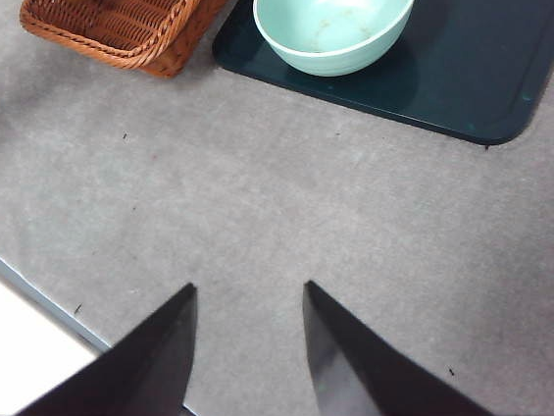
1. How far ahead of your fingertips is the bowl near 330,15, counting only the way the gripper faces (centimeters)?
It's 30.9 centimeters.
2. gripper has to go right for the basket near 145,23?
no
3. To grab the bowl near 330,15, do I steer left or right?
It's right for the bowl near 330,15.
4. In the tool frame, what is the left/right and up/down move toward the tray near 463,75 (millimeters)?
You'd move 159 millimeters right and 33 millimeters up.
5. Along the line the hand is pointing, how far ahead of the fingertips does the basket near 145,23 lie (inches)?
Around 15.2 inches to go.
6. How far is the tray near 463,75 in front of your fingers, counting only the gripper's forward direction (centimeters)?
About 23.4 centimeters along the axis.
